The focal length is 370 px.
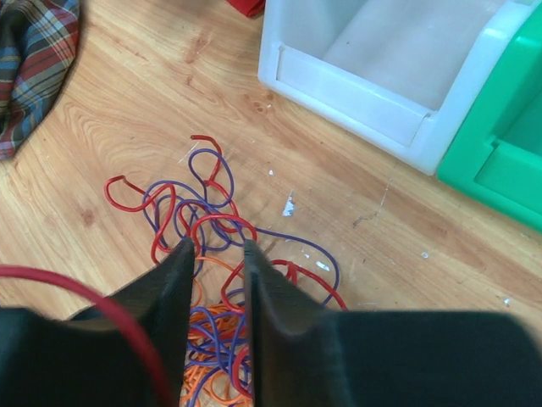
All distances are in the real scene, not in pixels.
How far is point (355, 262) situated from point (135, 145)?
7.82 inches

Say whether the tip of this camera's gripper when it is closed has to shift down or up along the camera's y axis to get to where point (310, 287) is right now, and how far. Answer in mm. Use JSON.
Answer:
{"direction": "down", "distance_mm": 30}

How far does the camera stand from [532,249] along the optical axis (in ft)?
0.61

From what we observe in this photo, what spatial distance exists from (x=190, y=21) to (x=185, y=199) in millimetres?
168

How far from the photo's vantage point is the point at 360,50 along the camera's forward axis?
24.7cm

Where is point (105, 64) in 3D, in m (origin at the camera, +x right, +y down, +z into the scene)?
(-0.163, -0.136, 0.341)

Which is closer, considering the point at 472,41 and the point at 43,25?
the point at 472,41

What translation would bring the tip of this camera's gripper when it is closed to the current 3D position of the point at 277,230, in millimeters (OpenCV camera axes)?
(24, -2, 85)

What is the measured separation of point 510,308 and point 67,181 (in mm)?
332

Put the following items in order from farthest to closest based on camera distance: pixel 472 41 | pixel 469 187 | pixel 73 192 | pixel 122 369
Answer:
pixel 73 192
pixel 472 41
pixel 469 187
pixel 122 369

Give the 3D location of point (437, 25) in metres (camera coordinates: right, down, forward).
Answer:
(0.103, -0.111, 0.235)

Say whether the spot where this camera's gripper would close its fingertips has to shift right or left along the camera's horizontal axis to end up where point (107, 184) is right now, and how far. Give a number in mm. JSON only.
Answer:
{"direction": "left", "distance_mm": 115}

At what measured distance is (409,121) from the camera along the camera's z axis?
0.594ft

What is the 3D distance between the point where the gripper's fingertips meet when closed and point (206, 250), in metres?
0.10

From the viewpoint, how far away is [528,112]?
0.660ft

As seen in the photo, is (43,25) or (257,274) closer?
(257,274)

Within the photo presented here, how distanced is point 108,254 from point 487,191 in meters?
0.25

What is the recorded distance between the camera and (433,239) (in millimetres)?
202

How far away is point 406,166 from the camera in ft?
0.71

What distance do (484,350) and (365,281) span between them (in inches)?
7.05

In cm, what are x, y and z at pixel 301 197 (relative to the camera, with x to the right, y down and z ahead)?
(1.9, -0.4, 23.3)

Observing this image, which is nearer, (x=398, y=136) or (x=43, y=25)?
(x=398, y=136)

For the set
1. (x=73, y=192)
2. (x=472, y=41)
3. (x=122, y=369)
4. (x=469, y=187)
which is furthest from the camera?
(x=73, y=192)

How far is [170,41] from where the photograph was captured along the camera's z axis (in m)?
0.32

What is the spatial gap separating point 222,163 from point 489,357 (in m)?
0.24

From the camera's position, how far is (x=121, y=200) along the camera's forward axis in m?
0.28

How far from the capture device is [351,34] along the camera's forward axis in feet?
0.83
